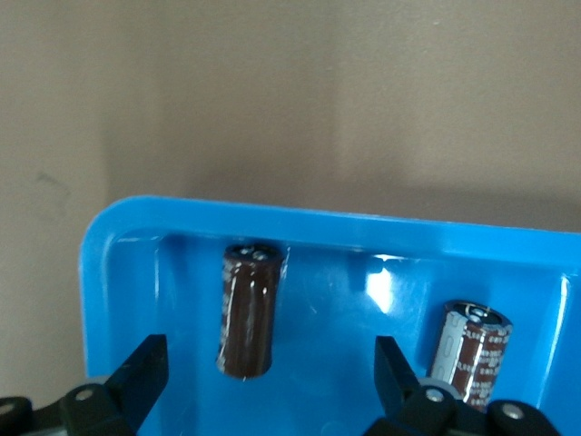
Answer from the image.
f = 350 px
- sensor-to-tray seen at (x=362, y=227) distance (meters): 0.146
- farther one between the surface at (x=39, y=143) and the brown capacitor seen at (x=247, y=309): surface at (x=39, y=143)
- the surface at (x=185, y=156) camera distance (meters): 0.181
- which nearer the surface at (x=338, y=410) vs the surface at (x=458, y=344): surface at (x=458, y=344)
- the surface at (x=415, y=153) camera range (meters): 0.169
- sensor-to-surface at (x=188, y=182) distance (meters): 0.184
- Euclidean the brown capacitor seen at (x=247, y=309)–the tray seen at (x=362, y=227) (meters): 0.063
